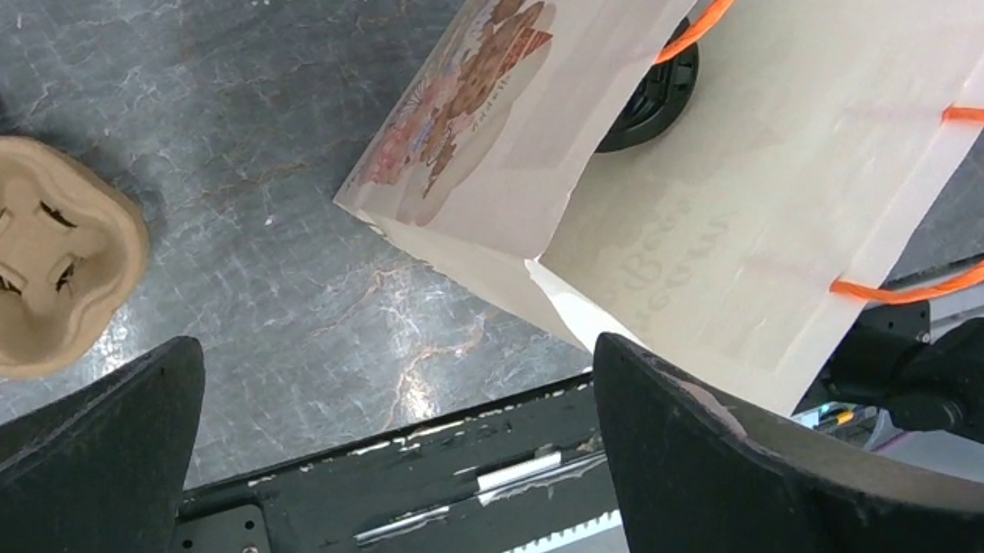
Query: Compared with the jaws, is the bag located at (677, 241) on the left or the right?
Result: Hmm, right.
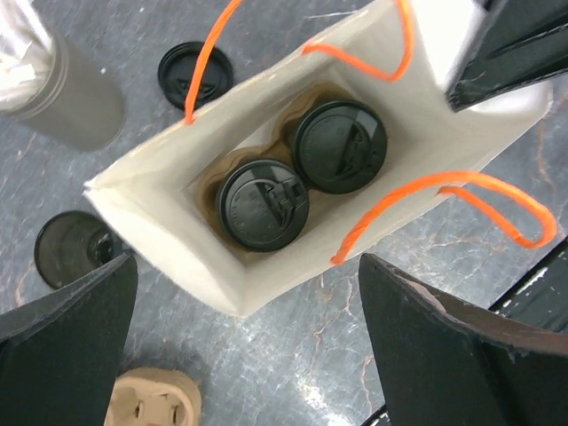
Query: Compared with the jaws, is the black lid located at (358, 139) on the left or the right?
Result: Hmm, right.
